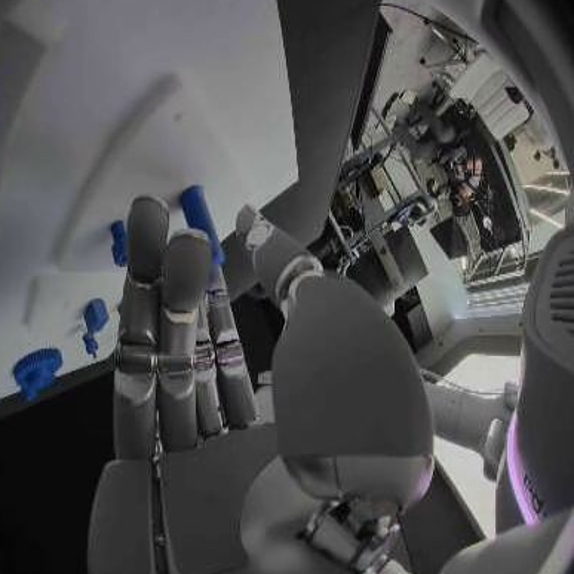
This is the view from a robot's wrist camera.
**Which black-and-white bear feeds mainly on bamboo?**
The giant panda

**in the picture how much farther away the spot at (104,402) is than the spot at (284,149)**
0.397 meters.

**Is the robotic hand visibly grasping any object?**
No object is clearly grasped.

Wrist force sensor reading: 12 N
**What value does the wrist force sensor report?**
12 N

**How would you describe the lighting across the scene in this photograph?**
The lighting is uneven, with dark shadowed areas and some very bright patches in the background.

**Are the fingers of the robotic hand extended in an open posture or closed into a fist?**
The fingers are extended in an open posture.

